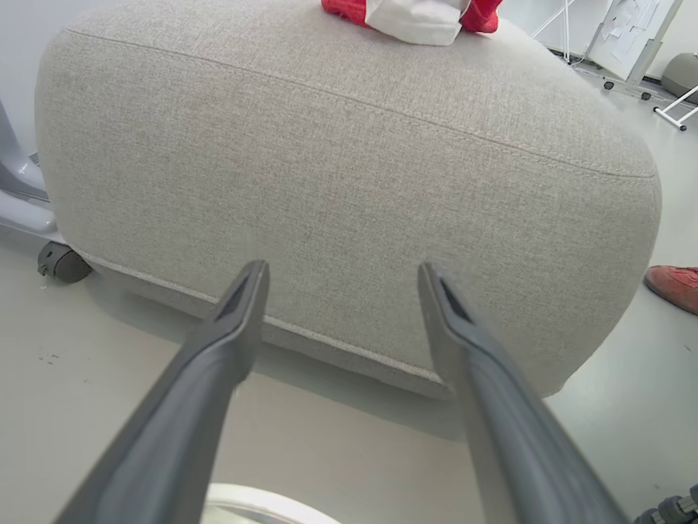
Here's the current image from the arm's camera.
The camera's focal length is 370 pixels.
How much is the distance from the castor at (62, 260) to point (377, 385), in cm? 41.6 centimetres
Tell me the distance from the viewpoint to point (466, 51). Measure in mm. 311 millimetres
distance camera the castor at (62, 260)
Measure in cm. 43.9 centimetres
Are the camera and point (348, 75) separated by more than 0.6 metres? no
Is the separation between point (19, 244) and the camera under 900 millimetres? yes
